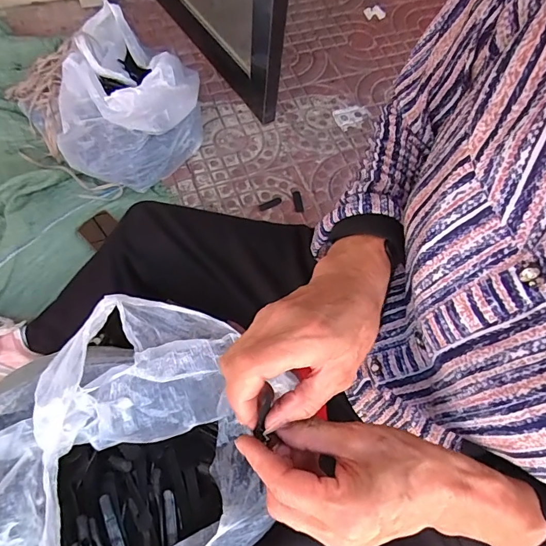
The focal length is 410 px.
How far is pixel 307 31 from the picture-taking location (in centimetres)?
133.2

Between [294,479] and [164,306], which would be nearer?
[294,479]

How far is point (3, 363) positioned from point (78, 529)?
426mm

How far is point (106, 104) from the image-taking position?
822mm

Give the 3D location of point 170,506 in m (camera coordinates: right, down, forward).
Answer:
(-0.102, 0.232, 0.403)

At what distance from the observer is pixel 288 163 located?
3.420ft

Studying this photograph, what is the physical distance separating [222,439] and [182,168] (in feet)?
2.45

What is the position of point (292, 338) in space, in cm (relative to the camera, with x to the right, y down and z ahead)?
(1.1, 3.5, 22.0)

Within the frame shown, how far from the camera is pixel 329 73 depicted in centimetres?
125.0

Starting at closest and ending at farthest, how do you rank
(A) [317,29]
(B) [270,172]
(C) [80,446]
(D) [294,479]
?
(D) [294,479]
(C) [80,446]
(B) [270,172]
(A) [317,29]

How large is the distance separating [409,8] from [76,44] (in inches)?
45.58

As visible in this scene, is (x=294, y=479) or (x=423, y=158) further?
(x=423, y=158)

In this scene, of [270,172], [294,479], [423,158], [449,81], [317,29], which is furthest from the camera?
[317,29]

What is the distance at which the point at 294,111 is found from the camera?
114.0 centimetres

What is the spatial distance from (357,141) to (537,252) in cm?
96.6

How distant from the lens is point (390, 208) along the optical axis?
1.020 ft

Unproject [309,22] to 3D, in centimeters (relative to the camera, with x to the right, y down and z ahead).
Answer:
(12.0, -82.1, 135.8)

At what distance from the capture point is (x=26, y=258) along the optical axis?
2.714ft

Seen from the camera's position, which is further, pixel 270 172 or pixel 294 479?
pixel 270 172

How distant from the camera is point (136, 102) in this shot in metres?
0.80

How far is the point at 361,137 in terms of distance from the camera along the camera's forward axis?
3.679 feet

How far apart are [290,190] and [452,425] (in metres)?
0.79

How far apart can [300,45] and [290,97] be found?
251mm
